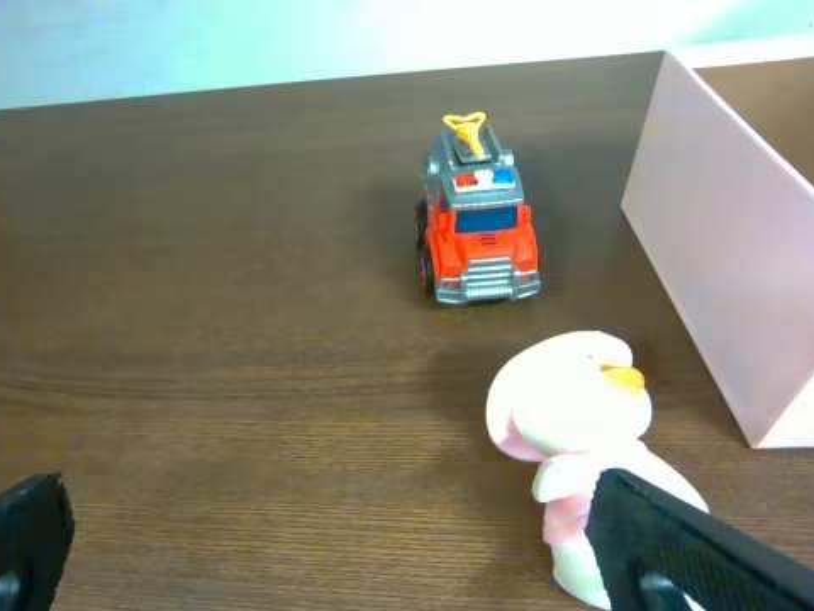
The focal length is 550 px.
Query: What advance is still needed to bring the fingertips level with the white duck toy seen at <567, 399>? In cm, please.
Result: 10.6 centimeters more.
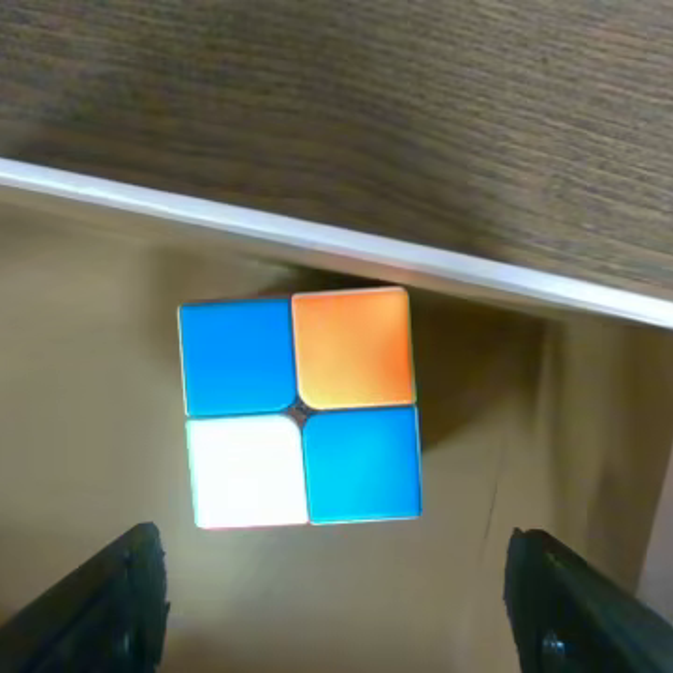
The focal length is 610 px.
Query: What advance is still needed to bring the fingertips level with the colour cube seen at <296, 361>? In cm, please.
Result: 4.2 centimeters more.
